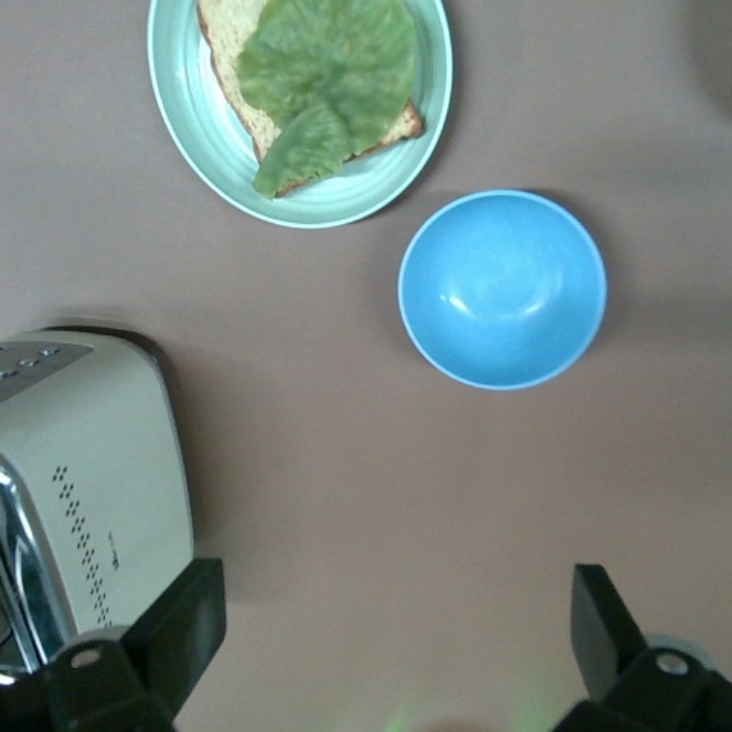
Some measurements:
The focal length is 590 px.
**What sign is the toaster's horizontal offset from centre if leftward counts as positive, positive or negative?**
positive

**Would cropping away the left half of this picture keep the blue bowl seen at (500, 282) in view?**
yes

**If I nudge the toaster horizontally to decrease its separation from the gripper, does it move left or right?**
right

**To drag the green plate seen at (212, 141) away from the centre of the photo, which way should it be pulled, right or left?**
left

